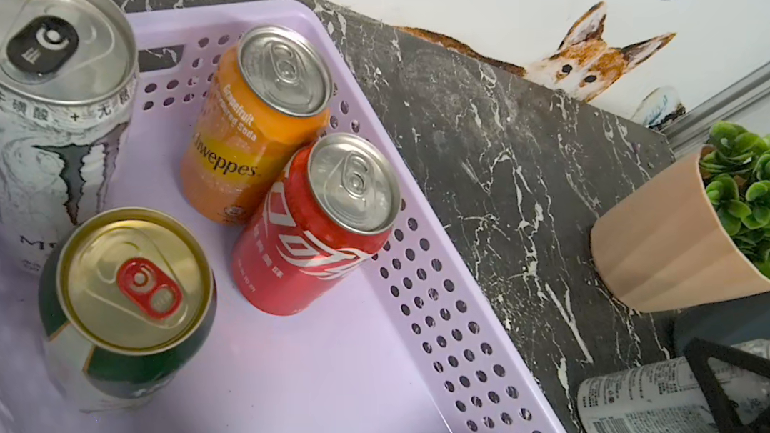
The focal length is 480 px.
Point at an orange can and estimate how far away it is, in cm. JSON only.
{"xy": [266, 108], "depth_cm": 23.9}
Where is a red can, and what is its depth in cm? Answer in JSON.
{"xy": [318, 228], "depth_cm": 23.4}
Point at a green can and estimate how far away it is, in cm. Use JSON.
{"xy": [128, 284], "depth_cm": 17.6}
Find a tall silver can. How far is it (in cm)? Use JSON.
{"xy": [47, 40], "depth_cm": 16.2}
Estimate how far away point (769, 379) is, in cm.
30.4
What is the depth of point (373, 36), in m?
0.489
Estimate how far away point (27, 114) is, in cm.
15.6
